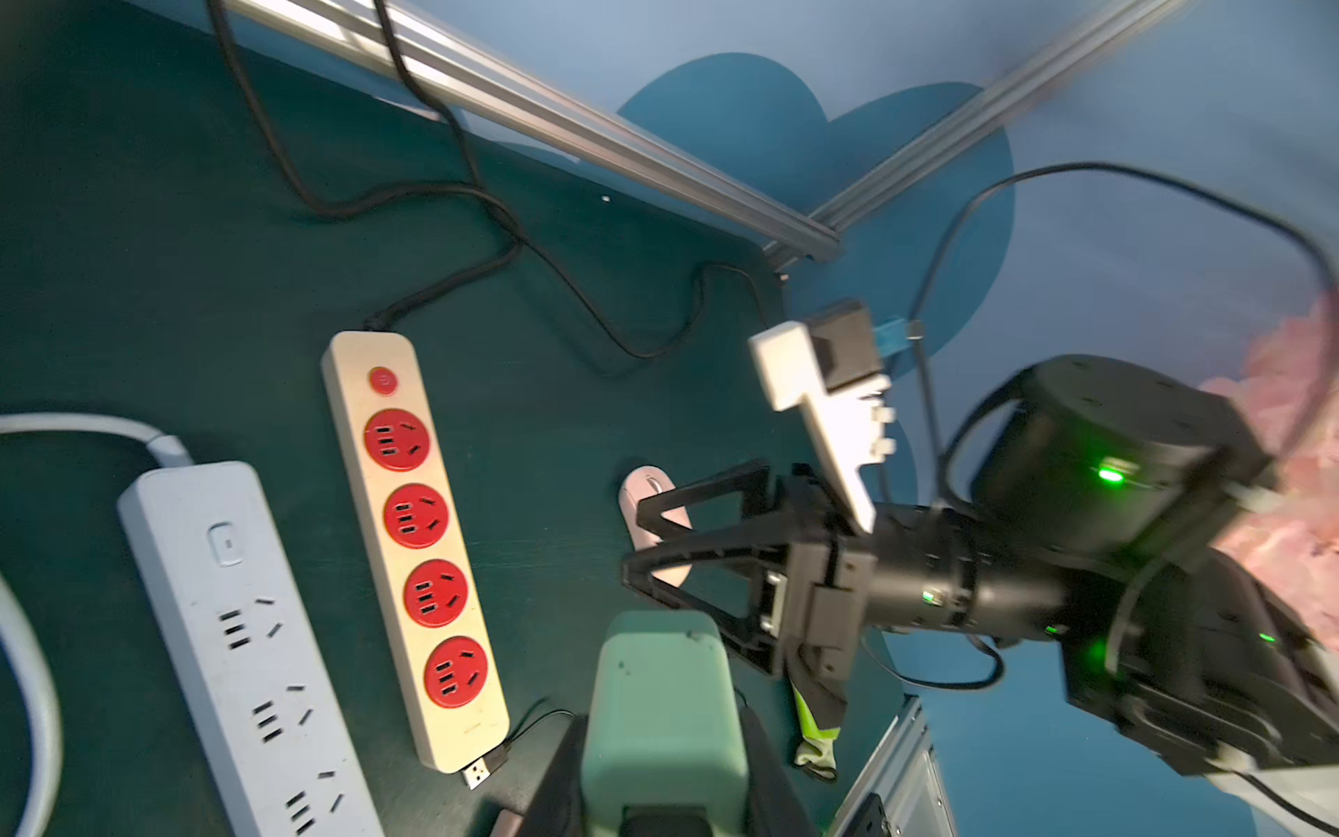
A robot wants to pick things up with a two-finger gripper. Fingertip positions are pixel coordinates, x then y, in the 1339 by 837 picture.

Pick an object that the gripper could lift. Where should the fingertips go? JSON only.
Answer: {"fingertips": [[328, 563], [469, 503]]}

